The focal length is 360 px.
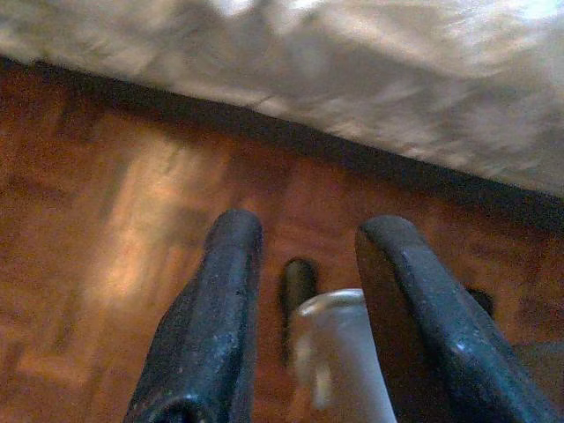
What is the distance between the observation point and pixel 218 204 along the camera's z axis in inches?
26.12

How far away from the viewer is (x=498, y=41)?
0.887 ft

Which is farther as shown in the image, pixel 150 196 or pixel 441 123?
pixel 150 196

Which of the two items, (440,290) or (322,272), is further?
(322,272)

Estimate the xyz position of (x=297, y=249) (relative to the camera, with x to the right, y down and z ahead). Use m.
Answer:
(0.028, 0.073, 0.667)

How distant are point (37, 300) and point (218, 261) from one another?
721 millimetres

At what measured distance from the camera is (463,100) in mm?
326

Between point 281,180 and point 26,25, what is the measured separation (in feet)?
1.391

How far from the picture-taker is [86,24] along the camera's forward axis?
1.175ft

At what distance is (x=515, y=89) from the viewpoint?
0.297 meters

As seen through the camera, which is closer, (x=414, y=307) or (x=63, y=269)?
(x=414, y=307)

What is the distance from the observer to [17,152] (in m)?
0.656

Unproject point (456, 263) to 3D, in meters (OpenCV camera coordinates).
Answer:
(0.337, 0.101, 0.679)

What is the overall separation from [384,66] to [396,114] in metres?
0.080

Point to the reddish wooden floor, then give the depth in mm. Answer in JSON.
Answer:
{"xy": [106, 264], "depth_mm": 645}

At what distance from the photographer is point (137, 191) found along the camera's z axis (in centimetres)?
65.9

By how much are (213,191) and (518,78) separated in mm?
502

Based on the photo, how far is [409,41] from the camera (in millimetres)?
283
